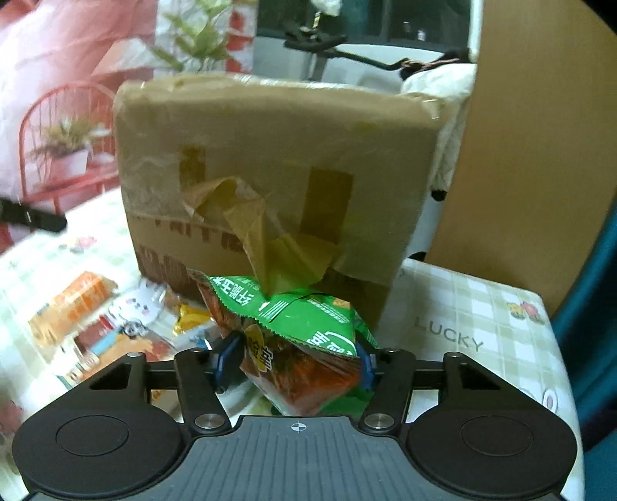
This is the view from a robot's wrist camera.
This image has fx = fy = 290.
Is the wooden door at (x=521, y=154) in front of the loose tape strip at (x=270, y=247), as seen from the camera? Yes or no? No.
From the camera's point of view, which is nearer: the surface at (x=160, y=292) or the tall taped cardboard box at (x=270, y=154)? The tall taped cardboard box at (x=270, y=154).
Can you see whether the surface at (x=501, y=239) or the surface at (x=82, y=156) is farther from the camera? The surface at (x=82, y=156).
